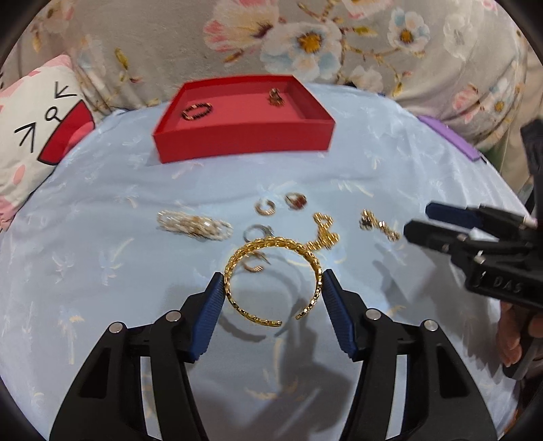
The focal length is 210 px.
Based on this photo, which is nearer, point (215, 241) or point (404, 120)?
point (215, 241)

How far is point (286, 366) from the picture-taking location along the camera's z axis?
0.355 ft

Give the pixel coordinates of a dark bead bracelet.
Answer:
[197, 111]

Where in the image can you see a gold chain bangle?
(272, 244)

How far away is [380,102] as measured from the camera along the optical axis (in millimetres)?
435

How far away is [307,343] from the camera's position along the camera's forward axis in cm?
11.9

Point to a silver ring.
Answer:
(258,232)

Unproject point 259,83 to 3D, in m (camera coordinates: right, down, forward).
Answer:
(-0.027, -0.301, 0.390)

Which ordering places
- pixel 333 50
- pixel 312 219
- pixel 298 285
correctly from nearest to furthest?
pixel 298 285, pixel 312 219, pixel 333 50

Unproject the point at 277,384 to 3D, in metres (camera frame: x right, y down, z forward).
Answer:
(0.003, 0.102, 0.100)

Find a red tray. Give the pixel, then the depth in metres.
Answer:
[244,136], 0.246 metres

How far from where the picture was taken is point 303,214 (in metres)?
0.20

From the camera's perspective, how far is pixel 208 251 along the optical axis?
16.4cm

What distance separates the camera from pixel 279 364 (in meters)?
0.11

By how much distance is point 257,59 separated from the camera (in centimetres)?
41.7

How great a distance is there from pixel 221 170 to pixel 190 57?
0.39 metres

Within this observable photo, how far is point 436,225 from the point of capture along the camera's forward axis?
0.11 metres

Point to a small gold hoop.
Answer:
(265,207)

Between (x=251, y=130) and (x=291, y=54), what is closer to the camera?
(x=251, y=130)

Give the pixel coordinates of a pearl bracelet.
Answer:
(193, 226)

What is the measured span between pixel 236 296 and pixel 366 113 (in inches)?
18.32

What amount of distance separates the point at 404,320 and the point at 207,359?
146 mm

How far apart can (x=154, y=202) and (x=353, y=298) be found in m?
0.21
